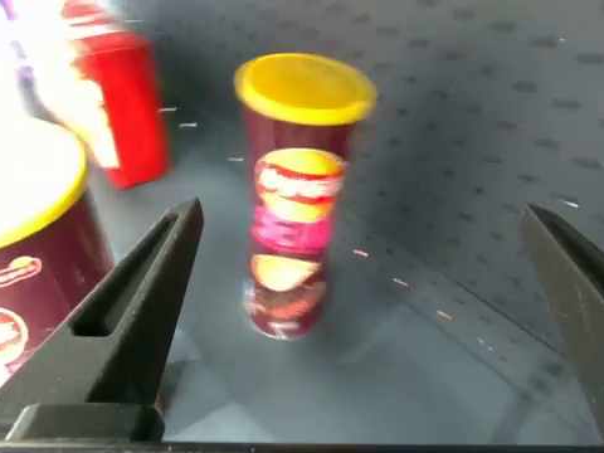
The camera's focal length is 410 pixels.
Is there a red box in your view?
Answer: Yes, at the upper left.
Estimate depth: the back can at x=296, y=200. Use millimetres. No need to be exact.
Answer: 234 millimetres.
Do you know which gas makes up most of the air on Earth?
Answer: Nitrogen.
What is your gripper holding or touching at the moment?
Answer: Nothing; its jaws are open.
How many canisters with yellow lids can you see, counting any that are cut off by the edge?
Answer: There are two canisters with yellow lids.
